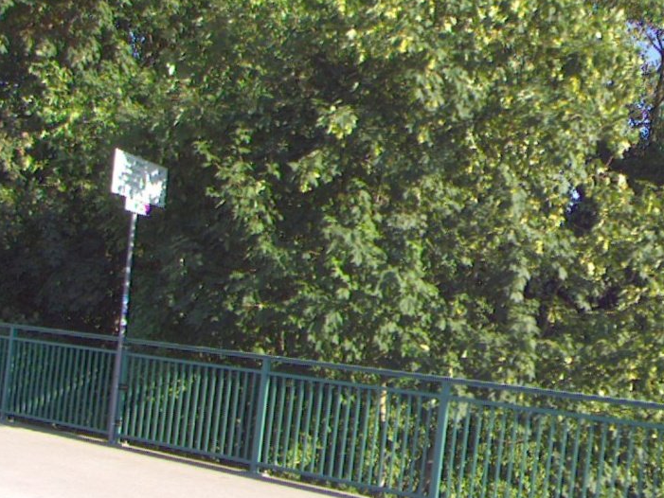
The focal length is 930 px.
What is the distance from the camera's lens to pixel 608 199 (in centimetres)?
1154

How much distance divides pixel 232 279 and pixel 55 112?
7299 mm

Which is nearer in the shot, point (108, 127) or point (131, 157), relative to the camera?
point (131, 157)

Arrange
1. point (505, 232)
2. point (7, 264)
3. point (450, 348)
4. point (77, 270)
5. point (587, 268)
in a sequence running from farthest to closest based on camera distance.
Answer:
point (7, 264) → point (77, 270) → point (587, 268) → point (450, 348) → point (505, 232)

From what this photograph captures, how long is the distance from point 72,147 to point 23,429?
5.42 m

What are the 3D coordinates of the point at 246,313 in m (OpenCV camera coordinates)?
(-0.98, 0.75, 11.29)

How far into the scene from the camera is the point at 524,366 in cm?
1014

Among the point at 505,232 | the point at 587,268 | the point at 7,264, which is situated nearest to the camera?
the point at 505,232

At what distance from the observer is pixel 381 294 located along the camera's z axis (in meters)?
10.4

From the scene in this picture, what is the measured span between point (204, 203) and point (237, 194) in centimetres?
277

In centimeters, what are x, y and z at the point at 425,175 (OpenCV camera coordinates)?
(107, -78, 1063)

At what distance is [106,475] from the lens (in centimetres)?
952

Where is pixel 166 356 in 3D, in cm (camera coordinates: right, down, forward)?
(-223, 144, 1310)

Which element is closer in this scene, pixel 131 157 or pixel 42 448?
pixel 42 448

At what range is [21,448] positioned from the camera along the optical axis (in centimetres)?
1088

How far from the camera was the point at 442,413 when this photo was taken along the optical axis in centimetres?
912

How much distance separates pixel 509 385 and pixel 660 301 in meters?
2.89

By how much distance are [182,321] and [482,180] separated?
15.1 feet

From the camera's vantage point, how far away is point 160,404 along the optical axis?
44.2 feet

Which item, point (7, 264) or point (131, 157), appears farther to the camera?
point (7, 264)

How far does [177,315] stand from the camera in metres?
12.6

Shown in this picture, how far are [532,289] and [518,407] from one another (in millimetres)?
3413

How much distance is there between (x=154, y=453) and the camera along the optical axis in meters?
11.8
